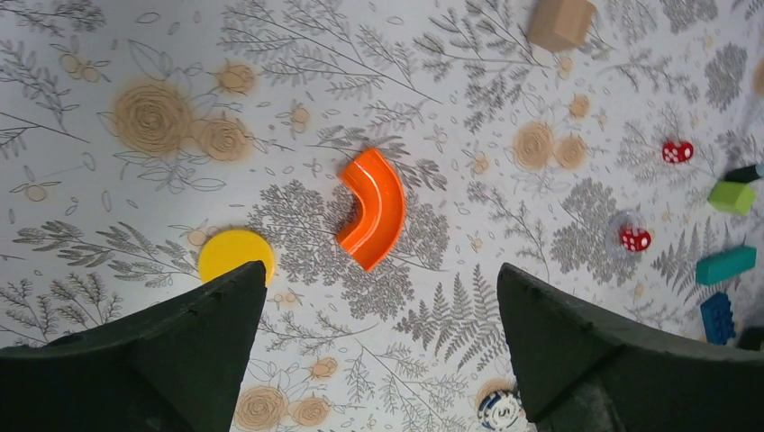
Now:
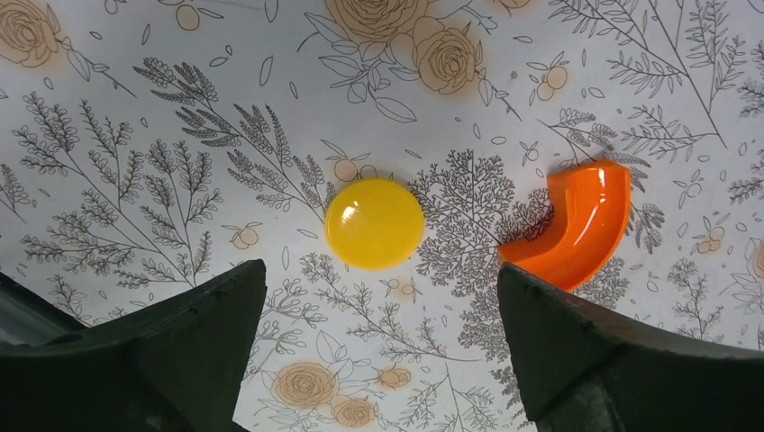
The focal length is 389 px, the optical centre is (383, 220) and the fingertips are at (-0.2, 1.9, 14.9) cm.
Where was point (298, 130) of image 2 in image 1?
[150, 227]
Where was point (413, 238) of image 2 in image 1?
[270, 260]
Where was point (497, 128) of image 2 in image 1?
[282, 163]
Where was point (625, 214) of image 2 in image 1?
[397, 177]
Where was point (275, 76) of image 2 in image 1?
[115, 201]
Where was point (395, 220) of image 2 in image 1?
[250, 254]
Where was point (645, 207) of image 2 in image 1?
[418, 163]
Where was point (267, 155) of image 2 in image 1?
[137, 253]
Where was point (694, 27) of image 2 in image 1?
[366, 49]
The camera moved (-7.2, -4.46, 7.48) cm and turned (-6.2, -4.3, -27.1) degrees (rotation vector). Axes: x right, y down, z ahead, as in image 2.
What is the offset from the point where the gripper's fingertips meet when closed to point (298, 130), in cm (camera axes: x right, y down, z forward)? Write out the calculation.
In image 1: (150, 227)
Lens distortion: small
Corrected for the turn = (150, 227) rotated by (6.2, 4.3, 27.1) degrees = (215, 89)
Disparity in x = 215 - 298 = -83 px
Pixels from centre = 215 - 383 = -168 px
Depth = (focal length * move right - pixels from centre * move ahead) / disparity = (389 * (-7.2) - (-168) * 7.48) / (-83) = (-2800.8 - (-1256.64)) / (-83) = -1544.16 / (-83) = 18.6 cm
Right of the camera = (x - centre x) * depth / focal length = (298 - 383) * 18.6 / 389 = -4.1 cm
Down from the camera = (y - centre y) * depth / focal length = (130 - 220) * 18.6 / 389 = -4.3 cm
Offset = (right, down, depth) - fingertips = (-4.1, -4.3, 18.6) - (-0.2, 1.9, 14.9) = (-3.9, -6.2, 3.7) cm
Would the fingertips close on that exact spot? no
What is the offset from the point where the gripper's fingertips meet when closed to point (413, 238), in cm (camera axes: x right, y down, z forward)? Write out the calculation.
In image 1: (270, 260)
Lens distortion: small
Corrected for the turn = (270, 260) rotated by (6.2, 4.3, 27.1) degrees = (304, 171)
Disparity in x = 304 - 413 = -109 px
Pixels from centre = 304 - 383 = -79 px
Depth = (focal length * move right - pixels from centre * move ahead) / disparity = (389 * (-7.2) - (-79) * 7.48) / (-109) = (-2800.8 - (-590.92)) / (-109) = -2209.88 / (-109) = 20.3 cm
Right of the camera = (x - centre x) * depth / focal length = (413 - 383) * 20.3 / 389 = 1.6 cm
Down from the camera = (y - centre y) * depth / focal length = (238 - 220) * 20.3 / 389 = 0.9 cm
Offset = (right, down, depth) - fingertips = (1.6, 0.9, 20.3) - (-0.2, 1.9, 14.9) = (1.8, -1.0, 5.4) cm
Would the fingertips close on that exact spot? no
